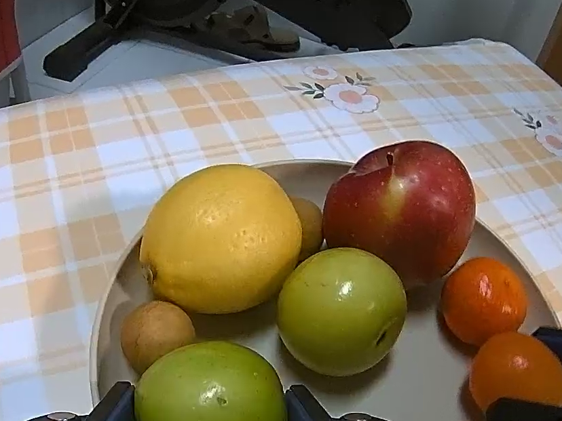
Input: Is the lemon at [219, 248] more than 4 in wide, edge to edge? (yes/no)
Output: No.
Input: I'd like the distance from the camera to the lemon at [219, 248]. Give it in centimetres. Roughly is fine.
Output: About 17 cm.
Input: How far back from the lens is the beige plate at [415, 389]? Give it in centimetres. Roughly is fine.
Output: About 19 cm.
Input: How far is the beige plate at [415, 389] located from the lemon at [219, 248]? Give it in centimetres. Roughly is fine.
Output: About 10 cm.
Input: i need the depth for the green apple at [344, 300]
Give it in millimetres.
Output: About 164 mm.
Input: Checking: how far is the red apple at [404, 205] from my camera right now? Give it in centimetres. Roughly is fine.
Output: About 18 cm.
